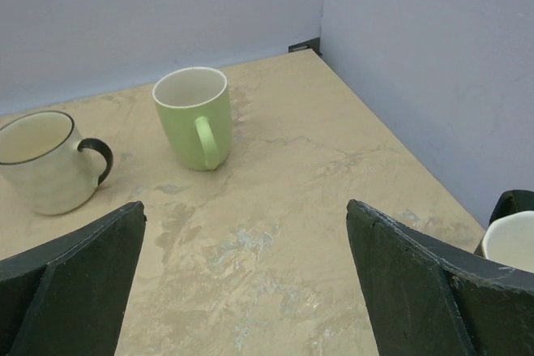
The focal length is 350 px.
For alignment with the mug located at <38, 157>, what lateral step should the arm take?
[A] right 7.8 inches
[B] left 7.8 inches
[B]

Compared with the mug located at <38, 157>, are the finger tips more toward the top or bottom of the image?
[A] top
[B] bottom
[B]

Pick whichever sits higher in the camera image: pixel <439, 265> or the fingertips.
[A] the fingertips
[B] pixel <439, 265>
[A]

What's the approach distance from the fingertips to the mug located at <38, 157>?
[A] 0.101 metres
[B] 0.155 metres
[B]

